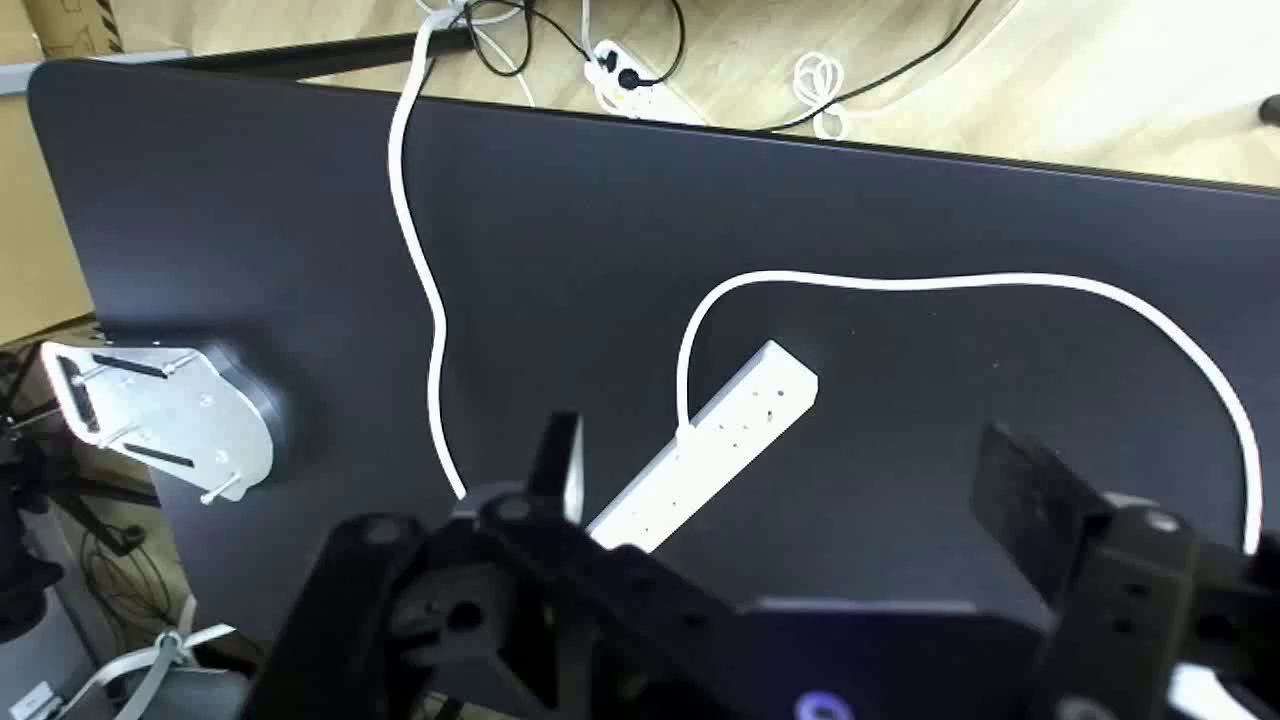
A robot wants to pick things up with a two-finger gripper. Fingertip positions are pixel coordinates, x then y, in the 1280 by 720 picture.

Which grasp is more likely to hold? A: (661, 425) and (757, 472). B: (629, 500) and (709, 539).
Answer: A

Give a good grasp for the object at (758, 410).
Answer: [[665, 428], [751, 471]]

